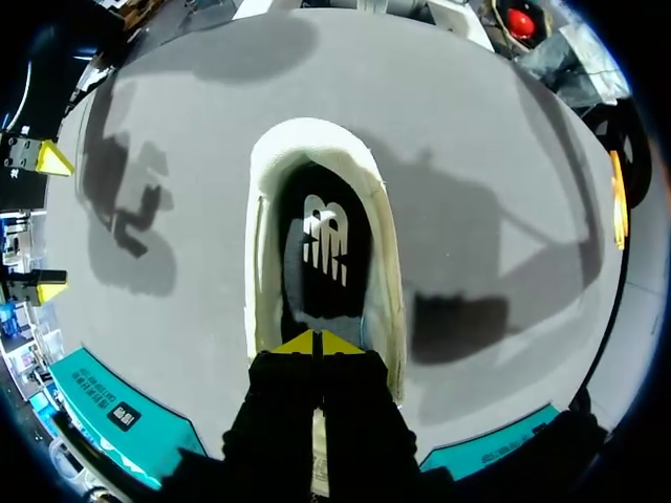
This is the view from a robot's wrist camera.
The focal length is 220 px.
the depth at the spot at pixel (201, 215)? ~19.2cm.
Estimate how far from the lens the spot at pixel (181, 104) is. ~17.9cm.
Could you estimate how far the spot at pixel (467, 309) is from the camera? ~18.8cm.
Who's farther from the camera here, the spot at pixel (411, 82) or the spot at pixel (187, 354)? The spot at pixel (187, 354).
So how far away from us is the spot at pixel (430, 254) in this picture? ~18.5cm.
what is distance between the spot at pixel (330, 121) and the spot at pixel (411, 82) ~10.0cm.
